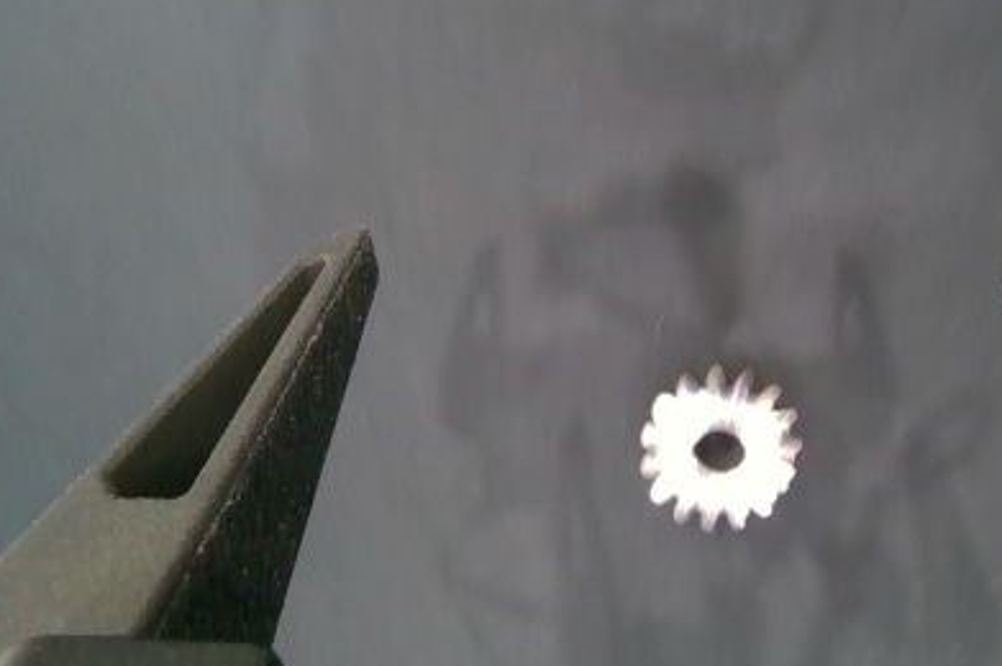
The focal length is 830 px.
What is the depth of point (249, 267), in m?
0.248
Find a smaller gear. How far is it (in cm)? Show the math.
Position in the image: (721, 449)
Endpoints: (644, 425), (793, 471)
Apparent size = √((793 - 644)² + (471 - 425)²) = 156 px
Physical size ≈ 4.3 cm
Depth = focal length × physical size / apparent size = 830 × 4.3 / 156 = 22.9 cm
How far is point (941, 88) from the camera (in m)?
0.242
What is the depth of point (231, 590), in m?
0.079
